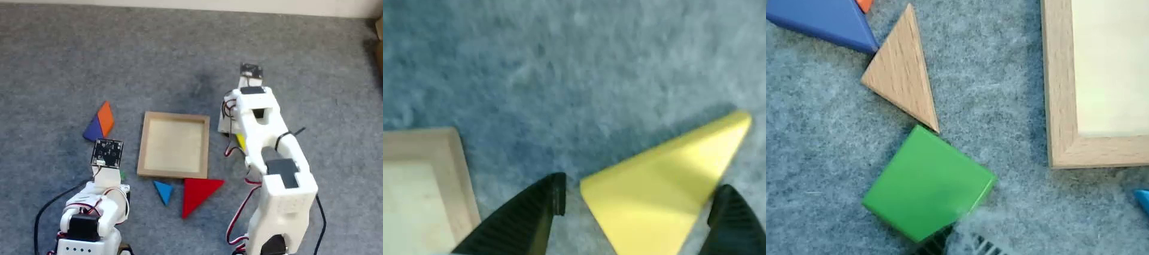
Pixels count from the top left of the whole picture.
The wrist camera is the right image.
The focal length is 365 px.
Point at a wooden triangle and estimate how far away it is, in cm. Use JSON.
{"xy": [903, 70], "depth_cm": 13.4}
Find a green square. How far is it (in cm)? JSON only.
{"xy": [927, 193], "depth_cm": 12.9}
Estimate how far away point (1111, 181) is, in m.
0.135
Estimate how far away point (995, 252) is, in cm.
10.6
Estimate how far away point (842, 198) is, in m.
0.141
